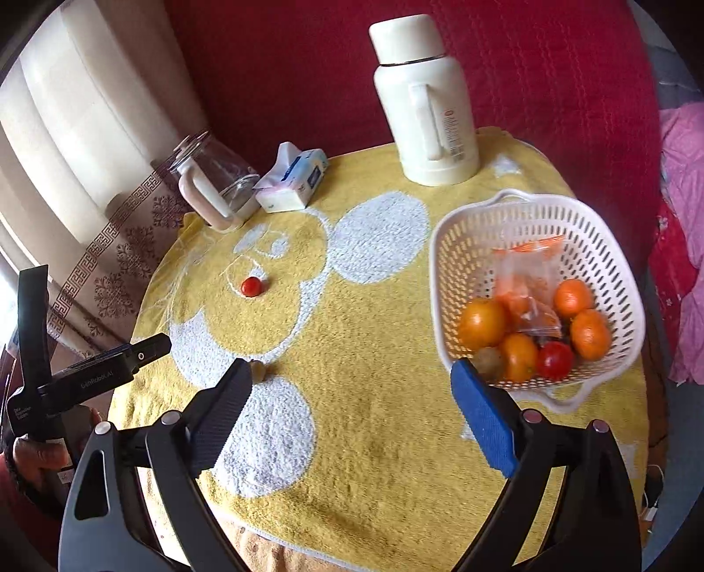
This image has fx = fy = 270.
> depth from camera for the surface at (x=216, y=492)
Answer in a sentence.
It's 205 mm away.
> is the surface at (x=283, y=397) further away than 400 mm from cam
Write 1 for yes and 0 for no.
0
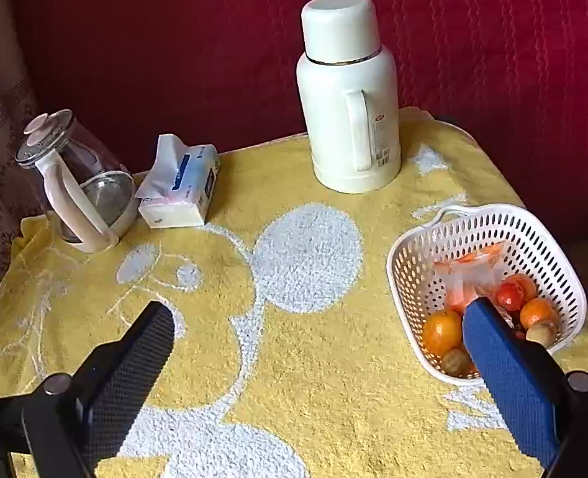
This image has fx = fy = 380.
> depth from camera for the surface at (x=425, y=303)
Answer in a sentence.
It's 380 mm away.
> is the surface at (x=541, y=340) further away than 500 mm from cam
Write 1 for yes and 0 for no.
0
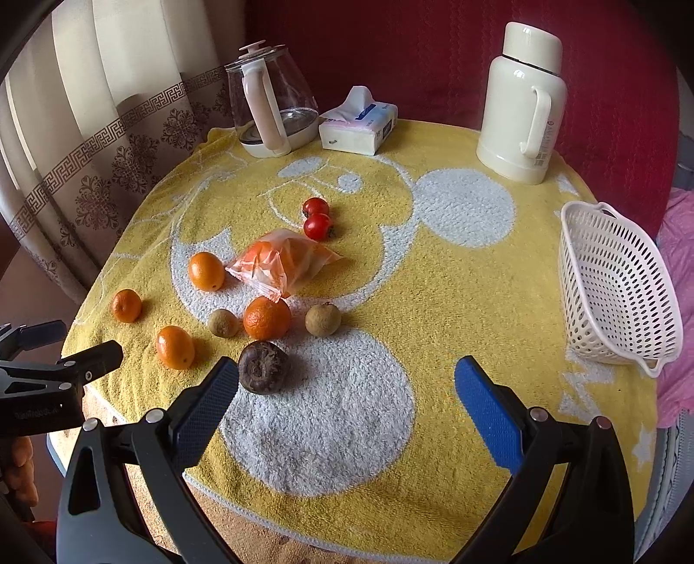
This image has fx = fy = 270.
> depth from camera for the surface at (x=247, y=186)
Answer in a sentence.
It's 352 mm away.
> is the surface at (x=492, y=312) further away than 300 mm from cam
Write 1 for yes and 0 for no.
0
